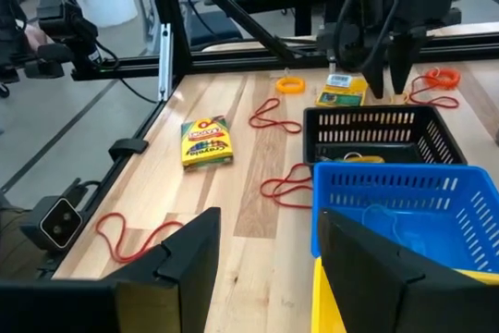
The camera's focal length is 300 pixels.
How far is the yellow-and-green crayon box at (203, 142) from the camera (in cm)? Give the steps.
Actual span ≈ 7.2 cm
Edges: (181, 146), (229, 138)
Span in pixels = √((229 − 181)² + (146 − 138)²) = 49 px
Depth = focal length × actual span ÷ span in pixels = 300 × 7.2 ÷ 49 = 44.1 cm
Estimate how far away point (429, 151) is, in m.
0.351
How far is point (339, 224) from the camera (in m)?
0.088
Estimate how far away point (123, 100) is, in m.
2.453
